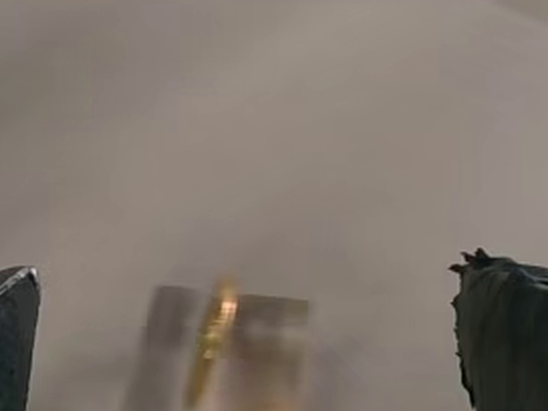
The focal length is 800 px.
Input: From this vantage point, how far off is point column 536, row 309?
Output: About 86 mm.
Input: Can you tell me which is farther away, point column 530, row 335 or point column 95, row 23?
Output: Point column 95, row 23.
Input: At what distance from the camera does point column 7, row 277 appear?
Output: About 93 mm.
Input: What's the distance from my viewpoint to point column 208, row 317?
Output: About 149 mm.
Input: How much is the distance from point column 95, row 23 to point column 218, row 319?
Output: About 135 mm.
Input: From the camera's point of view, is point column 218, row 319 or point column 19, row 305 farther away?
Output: Point column 218, row 319.
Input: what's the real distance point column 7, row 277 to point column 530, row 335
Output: About 59 mm.
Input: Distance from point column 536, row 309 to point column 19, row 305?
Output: About 57 mm.
